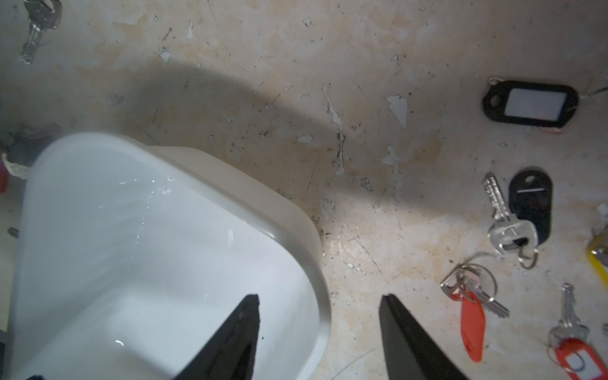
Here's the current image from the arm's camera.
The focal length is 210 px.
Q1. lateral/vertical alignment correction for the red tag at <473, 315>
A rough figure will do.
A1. Right: 12 centimetres, down: 6 centimetres

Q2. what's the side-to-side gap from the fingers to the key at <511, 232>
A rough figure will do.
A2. Right: 13 centimetres

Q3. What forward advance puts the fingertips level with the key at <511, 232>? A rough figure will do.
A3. About 5 centimetres

